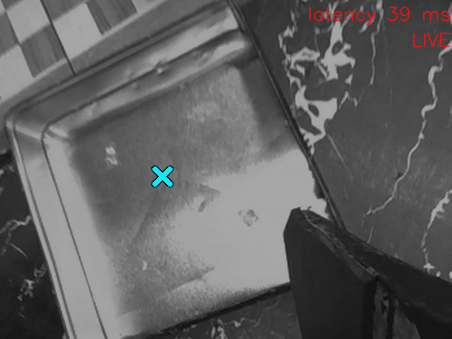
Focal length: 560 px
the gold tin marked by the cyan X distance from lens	15.0 inches.
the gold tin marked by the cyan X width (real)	6.9 inches.
